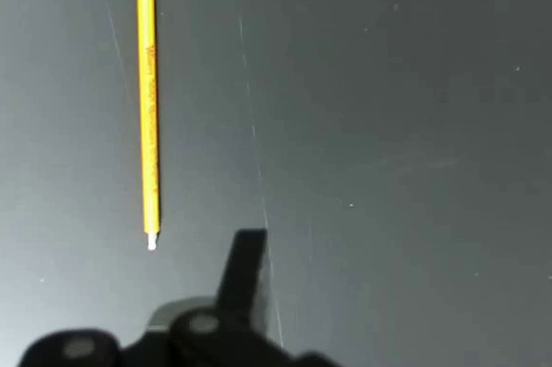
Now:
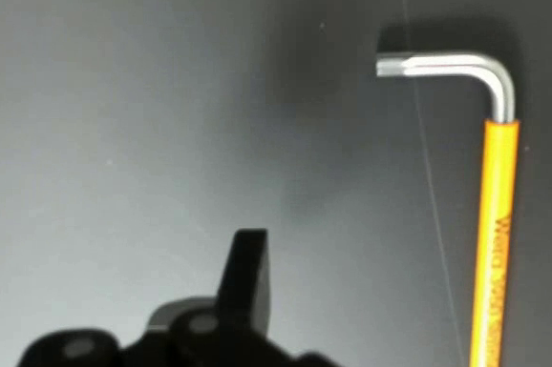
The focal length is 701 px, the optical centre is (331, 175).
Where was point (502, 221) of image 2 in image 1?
[151, 50]
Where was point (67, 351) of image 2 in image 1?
on the gripper
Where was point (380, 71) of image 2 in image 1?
out of view
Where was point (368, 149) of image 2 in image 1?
[77, 8]
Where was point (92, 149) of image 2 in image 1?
out of view
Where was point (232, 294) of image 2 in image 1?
on the gripper
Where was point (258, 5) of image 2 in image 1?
out of view
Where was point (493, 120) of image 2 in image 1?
out of view
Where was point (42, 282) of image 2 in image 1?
out of view
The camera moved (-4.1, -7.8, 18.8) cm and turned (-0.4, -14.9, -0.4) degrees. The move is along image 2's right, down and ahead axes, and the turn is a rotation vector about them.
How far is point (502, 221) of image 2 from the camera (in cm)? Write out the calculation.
Match in image 1: (151, 50)
Lens distortion: small
Without the rotation = (151, 50) rotated by (0.4, 14.9, 0.4) degrees = (338, 48)
Shift in y = 48 − 221 = -173 px
Pixels from centre = 48 − 175 = -127 px
Depth = (focal length × move down − pixels from centre × move ahead) / shift = (701 × (-7.8) − (-127) × 18.8) / (-173) = (-5467.8 − (-2387.6)) / (-173) = -3080.2 / (-173) = 17.8 cm
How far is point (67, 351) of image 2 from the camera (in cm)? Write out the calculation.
Match in image 1: it moves with the camera, so can't triangulate
Depth by eye ≈ 10.5 cm
